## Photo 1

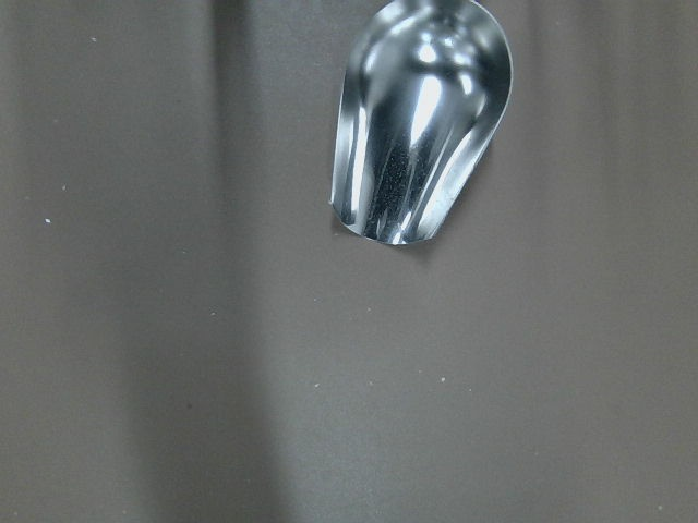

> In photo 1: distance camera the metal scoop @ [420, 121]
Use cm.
roughly 30.1 centimetres
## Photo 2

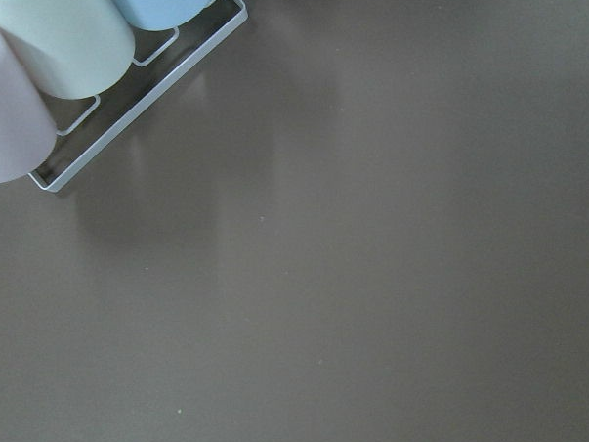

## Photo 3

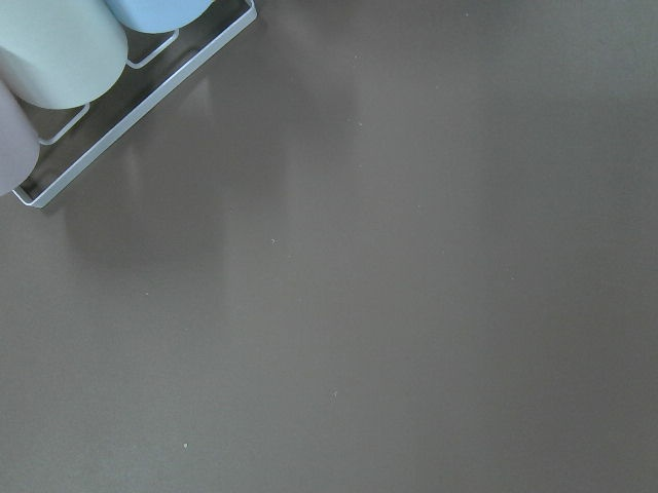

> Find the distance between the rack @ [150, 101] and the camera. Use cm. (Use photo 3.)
roughly 36.8 centimetres
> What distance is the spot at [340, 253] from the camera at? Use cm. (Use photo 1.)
roughly 32.8 centimetres
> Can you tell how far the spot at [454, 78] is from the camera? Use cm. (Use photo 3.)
roughly 37.0 centimetres
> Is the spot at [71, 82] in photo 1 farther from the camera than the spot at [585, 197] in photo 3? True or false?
false
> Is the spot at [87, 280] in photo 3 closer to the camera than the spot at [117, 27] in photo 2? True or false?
false
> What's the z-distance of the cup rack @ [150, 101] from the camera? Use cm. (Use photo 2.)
roughly 38.2 centimetres
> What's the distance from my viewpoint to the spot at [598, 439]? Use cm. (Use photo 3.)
roughly 35.6 centimetres
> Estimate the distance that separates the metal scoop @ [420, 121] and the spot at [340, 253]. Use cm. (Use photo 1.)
roughly 9.6 centimetres
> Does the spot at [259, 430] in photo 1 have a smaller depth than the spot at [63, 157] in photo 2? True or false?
true
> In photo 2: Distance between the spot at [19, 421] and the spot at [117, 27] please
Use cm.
roughly 31.5 centimetres
